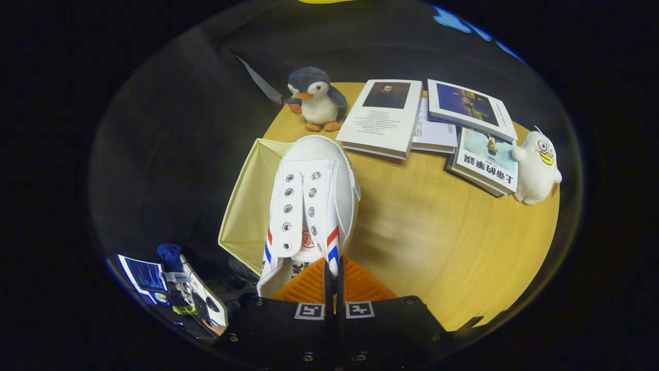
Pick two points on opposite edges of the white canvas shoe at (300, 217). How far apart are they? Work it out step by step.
Physical size ≈ 7.6 cm
Edges: (269, 213), (353, 225)
Size in the image = √((353 − 269)² + (225 − 213)²) = 85 px
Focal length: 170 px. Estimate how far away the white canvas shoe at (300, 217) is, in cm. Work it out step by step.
Depth = focal length × physical size ÷ size in the image = 170 × 7.6 ÷ 85 = 15.2 cm
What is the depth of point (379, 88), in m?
0.378
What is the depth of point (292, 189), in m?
0.145
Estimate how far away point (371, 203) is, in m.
0.380
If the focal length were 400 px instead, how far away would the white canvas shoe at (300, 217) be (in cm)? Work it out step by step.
Depth = focal length × physical size ÷ size in the image = 400 × 7.6 ÷ 85 = 35.8 cm
